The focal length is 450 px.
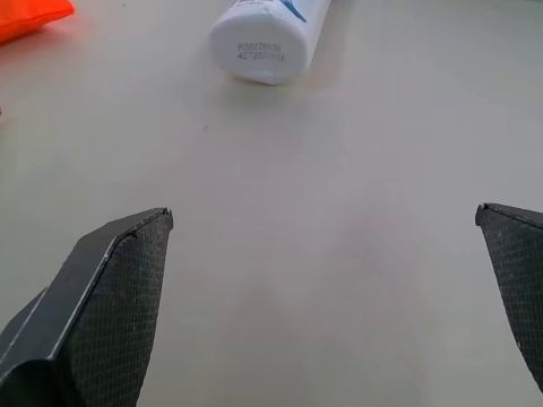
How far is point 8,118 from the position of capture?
19.3 centimetres

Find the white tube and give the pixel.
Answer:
(274, 6)

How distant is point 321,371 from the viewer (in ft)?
0.37

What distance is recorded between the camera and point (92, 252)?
72 mm

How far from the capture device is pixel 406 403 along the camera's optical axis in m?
0.11

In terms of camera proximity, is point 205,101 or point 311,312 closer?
point 311,312

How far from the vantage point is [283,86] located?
0.697 ft

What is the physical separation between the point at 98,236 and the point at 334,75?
0.17m

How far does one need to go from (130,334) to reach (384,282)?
0.08 metres

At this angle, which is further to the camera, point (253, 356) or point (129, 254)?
point (253, 356)

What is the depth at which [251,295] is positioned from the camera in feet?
0.42

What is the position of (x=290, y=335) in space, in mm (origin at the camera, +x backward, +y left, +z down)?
(-120, -5, 35)

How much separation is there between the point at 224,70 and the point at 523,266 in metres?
0.17

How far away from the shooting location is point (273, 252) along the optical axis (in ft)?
0.46

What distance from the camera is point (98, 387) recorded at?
2.51 inches

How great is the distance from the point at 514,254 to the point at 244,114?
0.445ft

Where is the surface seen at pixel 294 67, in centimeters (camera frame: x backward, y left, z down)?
(-20.6, -1.1, -6.3)

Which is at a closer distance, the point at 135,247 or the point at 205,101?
the point at 135,247
